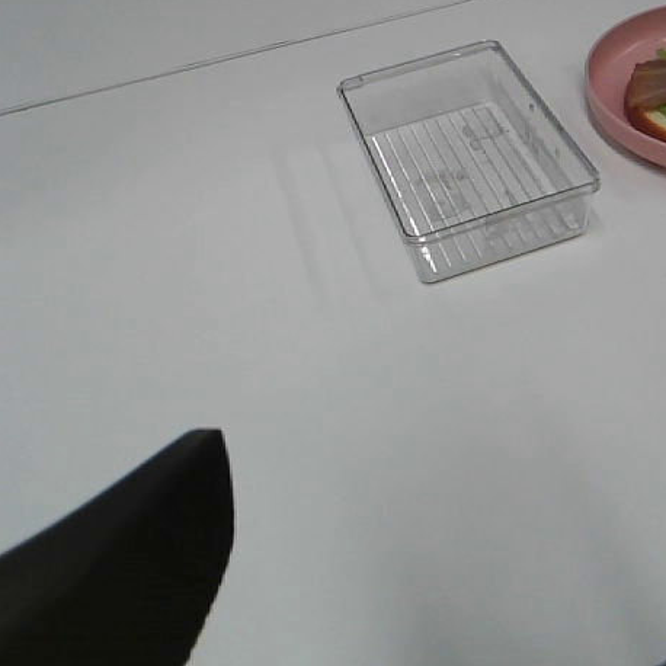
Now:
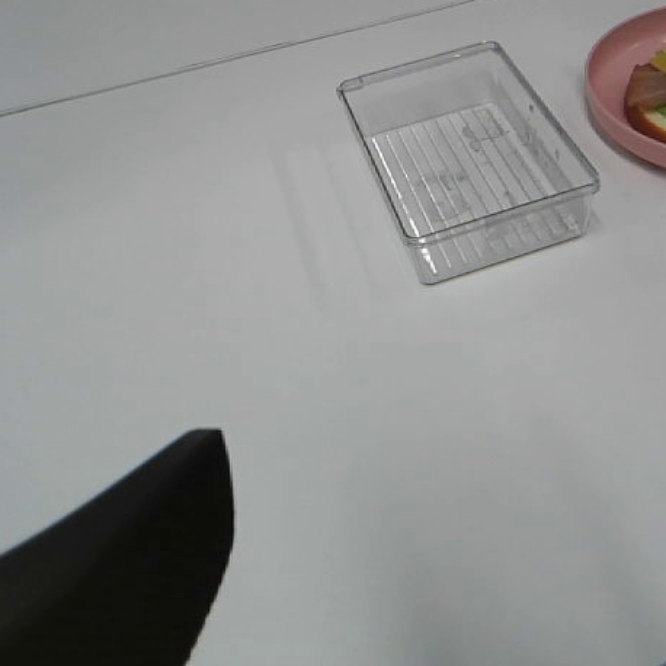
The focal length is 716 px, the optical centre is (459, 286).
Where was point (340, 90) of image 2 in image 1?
[341, 89]
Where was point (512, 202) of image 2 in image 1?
[512, 201]
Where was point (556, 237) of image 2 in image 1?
[556, 236]
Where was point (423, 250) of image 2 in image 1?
[424, 249]
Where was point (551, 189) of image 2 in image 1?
[551, 188]
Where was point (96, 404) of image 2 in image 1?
[96, 404]
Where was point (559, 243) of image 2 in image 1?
[559, 242]
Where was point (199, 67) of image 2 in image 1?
[198, 66]
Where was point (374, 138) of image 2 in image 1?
[374, 137]
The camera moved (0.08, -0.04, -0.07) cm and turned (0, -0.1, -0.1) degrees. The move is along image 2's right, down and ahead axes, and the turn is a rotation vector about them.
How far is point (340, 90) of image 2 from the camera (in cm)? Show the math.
Match in image 1: (341, 89)
Lens distortion: small
With the camera's turn undone = (341, 89) rotated by (0, 0.1, 0.1) degrees = (343, 89)
Disparity in x = 343 - 340 = 3 px, too small to triangulate
Depth ~ 54.8 cm
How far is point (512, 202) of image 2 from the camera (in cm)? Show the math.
Match in image 1: (512, 201)
Lens distortion: small
With the camera's turn undone = (512, 201) rotated by (0, 0.1, 0.1) degrees = (513, 201)
Disparity in x = 513 - 512 = 1 px, too small to triangulate
Depth ~ 52.1 cm
